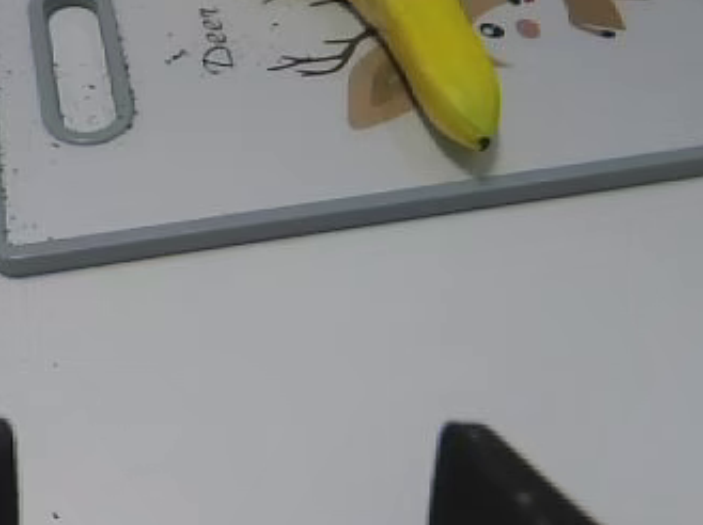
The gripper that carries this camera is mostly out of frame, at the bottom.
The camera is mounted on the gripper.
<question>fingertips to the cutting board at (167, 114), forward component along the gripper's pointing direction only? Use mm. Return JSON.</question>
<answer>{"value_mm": 346}</answer>
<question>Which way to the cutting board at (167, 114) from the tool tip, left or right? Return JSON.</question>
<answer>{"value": "left"}</answer>
